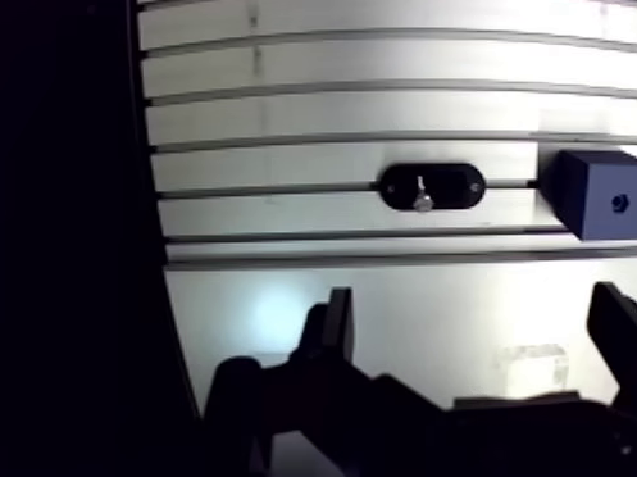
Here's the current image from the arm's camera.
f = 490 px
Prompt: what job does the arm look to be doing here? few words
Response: Probably a small-parts pick or assembly job

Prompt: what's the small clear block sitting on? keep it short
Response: The smooth pale surface

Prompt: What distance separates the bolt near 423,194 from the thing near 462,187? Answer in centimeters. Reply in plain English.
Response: Roughly 4.9 centimeters.

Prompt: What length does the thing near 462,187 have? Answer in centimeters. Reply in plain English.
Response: Roughly 11.1 centimeters.

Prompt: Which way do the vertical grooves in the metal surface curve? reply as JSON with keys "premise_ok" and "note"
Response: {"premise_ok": false, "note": "The grooves run roughly horizontally across the image, not vertically."}

